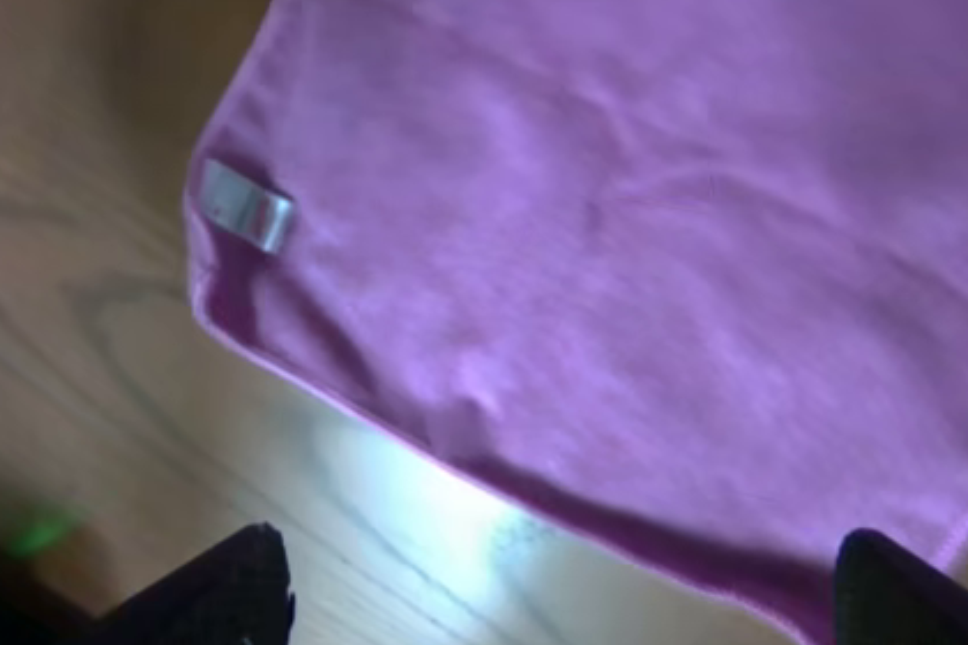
Question: Using the camera on my hand, how far up or down is the lilac microfibre cloth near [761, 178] from where I point (centimetres)? No need to be exact. Write numbers in words.
Answer: Up: one centimetre

Question: Lateral shift needed to align the end effector with the lilac microfibre cloth (centimetres)? No need to be exact. Write numbers in words.
Answer: Right: seven centimetres

